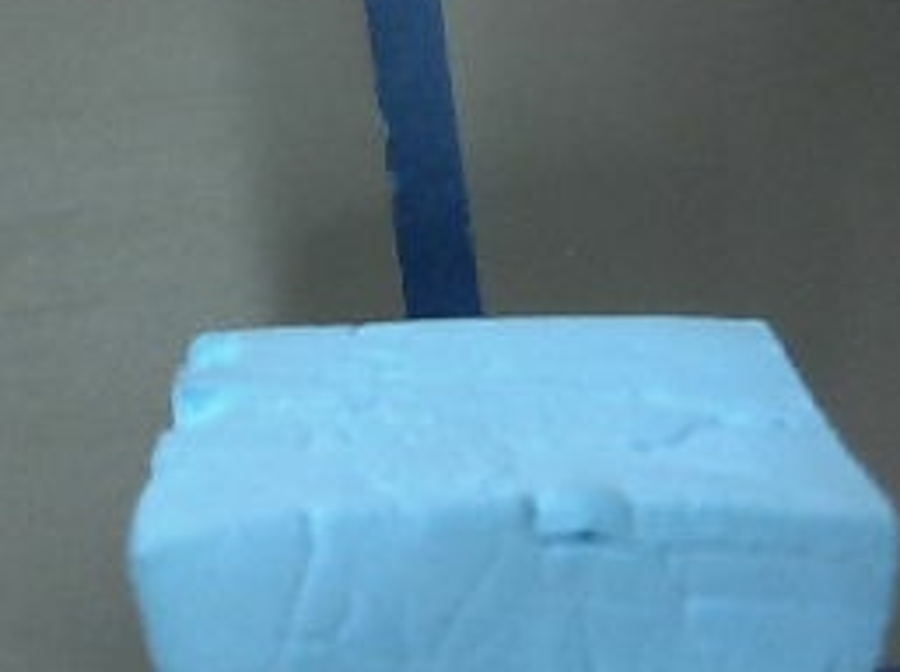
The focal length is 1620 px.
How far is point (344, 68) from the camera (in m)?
0.23
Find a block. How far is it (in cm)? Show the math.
Position in the image: (516, 603)
Edges: (148, 637), (880, 637)
Span in the image = 880 - 148 = 732 px
Physical span ≈ 6.2 cm
Depth = focal length × physical span / span in the image = 1620 × 6.2 / 732 = 13.7 cm
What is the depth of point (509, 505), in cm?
13.7
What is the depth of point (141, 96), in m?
0.23
